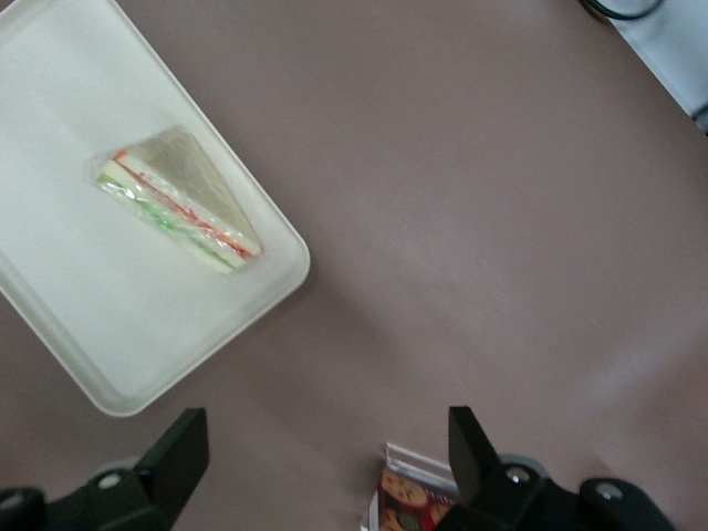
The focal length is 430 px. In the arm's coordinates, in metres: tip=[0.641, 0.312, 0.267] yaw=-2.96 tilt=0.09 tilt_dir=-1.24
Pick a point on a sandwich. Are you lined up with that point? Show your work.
Sandwich: pixel (177, 199)
Going straight down, the gripper lands at: (354, 308)
Gap right in the image ~ -0.136 m
Gap up in the image ~ 0.101 m
Image right, in the arm's axes = (cos(yaw), sin(yaw)) = (cos(-2.96), sin(-2.96)) = (-0.984, -0.181)
Image up, in the arm's axes = (-sin(yaw), cos(yaw)) = (0.181, -0.984)
Move = gap right * image right + gap up * image up = -0.136 * (-0.984, -0.181) + 0.101 * (0.181, -0.984) = (0.152, -0.075) m
Goal = tip + move = (0.641, 0.312) + (0.152, -0.075) = (0.793, 0.237) m
Length of the move = sqrt(0.152**2 + (-0.075)**2) = 0.169 m
Lined up (within 0.02 m)? 0.169 >= 0.02, so no
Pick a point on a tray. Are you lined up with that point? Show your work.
Tray: pixel (66, 299)
Going straight down, the gripper lands at: (354, 308)
Gap right in the image ~ -0.291 m
Gap up in the image ~ 0.014 m
Image right, in the arm's axes = (cos(yaw), sin(yaw)) = (cos(-2.96), sin(-2.96)) = (-0.984, -0.181)
Image up, in the arm's axes = (-sin(yaw), cos(yaw)) = (0.181, -0.984)
Move = gap right * image right + gap up * image up = -0.291 * (-0.984, -0.181) + 0.014 * (0.181, -0.984) = (0.289, 0.039) m
Goal = tip + move = (0.641, 0.312) + (0.289, 0.039) = (0.930, 0.351) m
Length of the move = sqrt(0.289**2 + 0.039**2) = 0.292 m
Lined up (within 0.02 m)? 0.292 >= 0.02, so no
